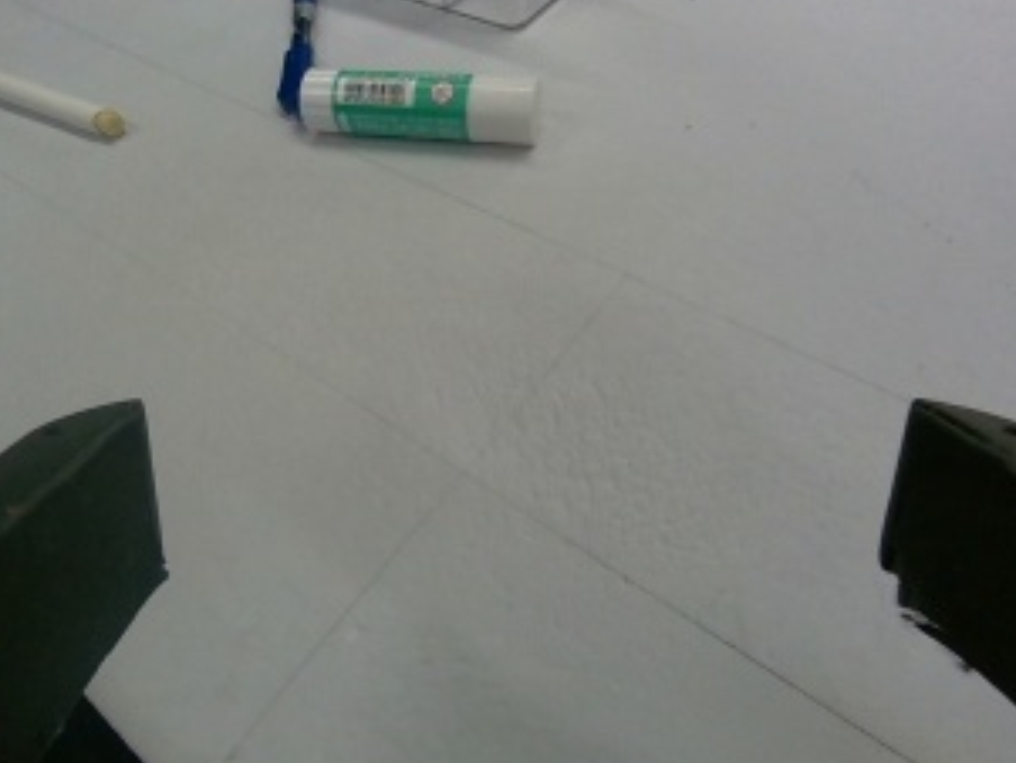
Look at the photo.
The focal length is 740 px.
Next: the blue pen near (295, 42) or the green label near (416, 109), which is closer to the camera? -> green label
For a 40 mm opening, is the green label near (416, 109) narrow enough? Write 1 for yes and 0 for no. -> 1
Determine the length of the green label near (416, 109). I need it in mm. Number only. -> 54
What's the straight distance from the blue pen near (295, 42) over to the green label near (416, 109) in mm? Number only. -> 98
